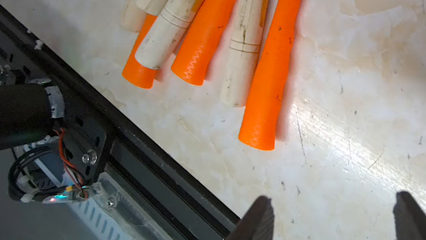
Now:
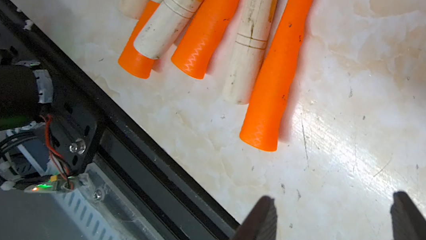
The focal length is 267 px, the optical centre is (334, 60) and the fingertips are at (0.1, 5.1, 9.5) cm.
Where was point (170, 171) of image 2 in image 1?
[177, 176]
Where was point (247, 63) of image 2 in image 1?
[241, 67]
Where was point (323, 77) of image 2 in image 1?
[315, 76]
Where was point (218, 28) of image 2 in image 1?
[213, 35]
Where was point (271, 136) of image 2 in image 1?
[268, 135]
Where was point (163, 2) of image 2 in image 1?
[160, 15]
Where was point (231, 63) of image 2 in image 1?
[227, 68]
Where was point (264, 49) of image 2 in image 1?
[257, 52]
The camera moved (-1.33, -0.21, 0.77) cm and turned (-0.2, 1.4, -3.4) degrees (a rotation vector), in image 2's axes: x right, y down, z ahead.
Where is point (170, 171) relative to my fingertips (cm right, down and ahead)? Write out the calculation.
In image 1: (177, 176)
Lens distortion: small
Corrected for the turn = (177, 176) rotated by (0.2, -1.4, 3.4) degrees = (162, 167)
Shift in x = 162 − 170 = -8 px, too small to triangulate
Estimated depth ≈ 25.3 cm
Right of the camera ≈ -15.6 cm
Down from the camera ≈ 9.8 cm
Offset = (right, down, depth) − fingertips = (-15.6, 9.8, 25.3) − (0.1, 5.1, 9.5) = (-15.7, 4.7, 15.8) cm
Would the fingertips close on that exact spot? no
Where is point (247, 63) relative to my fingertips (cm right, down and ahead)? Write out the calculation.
In image 1: (241, 67)
Lens distortion: small
Corrected for the turn = (241, 67) rotated by (0.2, -1.4, 3.4) degrees = (233, 60)
Shift in x = 233 − 247 = -14 px
Pixels from centre = 233 − 334 = -101 px
Depth = (focal length × move right − pixels from centre × move ahead) / shift = (267 × (-1.33) − (-101) × 0.77) / (-14) = (-355.11 − (-77.77)) / (-14) = -277.34 / (-14) = 19.8 cm
Right of the camera = (x − centre x) × depth / focal length = (247 − 334) × 19.8 / 267 = -6.5 cm
Down from the camera = (y − centre y) × depth / focal length = (63 − 60) × 19.8 / 267 = 0.2 cm
Offset = (right, down, depth) − fingertips = (-6.5, 0.2, 19.8) − (0.1, 5.1, 9.5) = (-6.6, -4.9, 10.3) cm
Would the fingertips close on that exact spot? no
